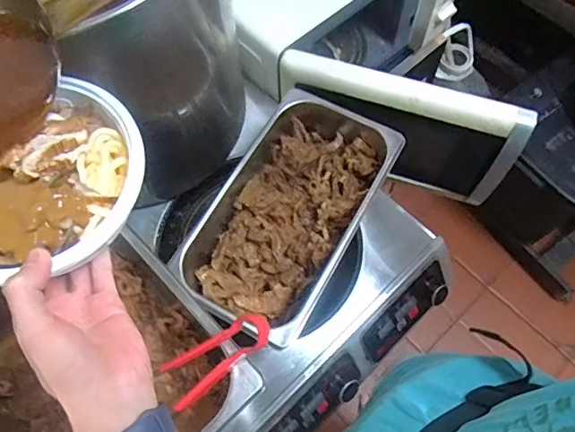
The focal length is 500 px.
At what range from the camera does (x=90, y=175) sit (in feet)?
1.19

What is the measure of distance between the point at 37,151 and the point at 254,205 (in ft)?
1.10

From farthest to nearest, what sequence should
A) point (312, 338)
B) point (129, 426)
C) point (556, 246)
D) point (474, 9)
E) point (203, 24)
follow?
point (474, 9) > point (556, 246) > point (312, 338) > point (203, 24) > point (129, 426)

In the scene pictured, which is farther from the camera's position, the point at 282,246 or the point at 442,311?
the point at 442,311

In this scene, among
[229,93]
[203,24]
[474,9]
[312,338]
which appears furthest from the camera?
[474,9]

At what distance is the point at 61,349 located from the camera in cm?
31.1

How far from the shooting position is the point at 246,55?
0.77 meters

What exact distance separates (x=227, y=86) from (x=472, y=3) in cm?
123.5

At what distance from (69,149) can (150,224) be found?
0.36 m

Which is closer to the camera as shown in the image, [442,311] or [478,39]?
[442,311]

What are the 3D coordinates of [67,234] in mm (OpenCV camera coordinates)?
(-152, 13, 347)

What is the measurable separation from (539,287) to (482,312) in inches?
7.14

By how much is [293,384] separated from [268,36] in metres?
0.51

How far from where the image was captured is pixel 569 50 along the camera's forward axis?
4.426ft

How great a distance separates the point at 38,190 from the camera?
13.76 inches

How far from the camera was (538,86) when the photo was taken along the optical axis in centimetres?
135.1

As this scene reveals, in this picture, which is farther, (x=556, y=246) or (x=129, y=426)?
(x=556, y=246)

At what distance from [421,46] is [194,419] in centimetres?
82.6

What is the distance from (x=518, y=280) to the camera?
1518mm

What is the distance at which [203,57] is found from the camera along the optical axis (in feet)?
1.99

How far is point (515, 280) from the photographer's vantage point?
1.52 m

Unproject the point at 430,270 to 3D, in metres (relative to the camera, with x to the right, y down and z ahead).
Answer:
(0.200, 0.076, 0.702)

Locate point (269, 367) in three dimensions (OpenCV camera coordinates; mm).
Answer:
(-22, 185, 614)
